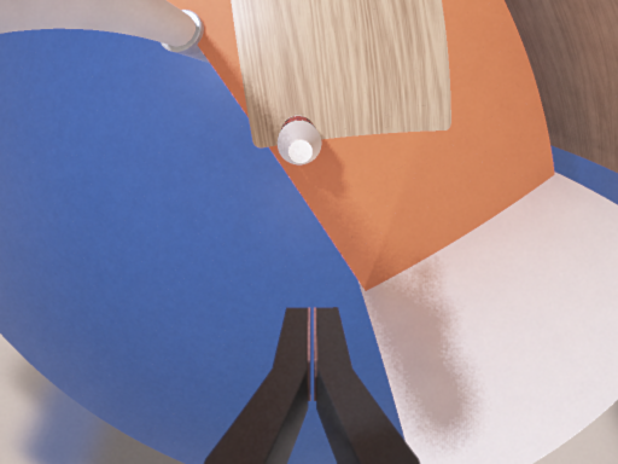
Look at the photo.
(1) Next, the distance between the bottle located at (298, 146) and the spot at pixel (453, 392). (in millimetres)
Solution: Around 467 millimeters.
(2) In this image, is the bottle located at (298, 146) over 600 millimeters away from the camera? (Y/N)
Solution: N.
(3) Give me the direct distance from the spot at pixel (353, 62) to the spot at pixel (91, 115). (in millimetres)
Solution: Around 1340 millimeters.
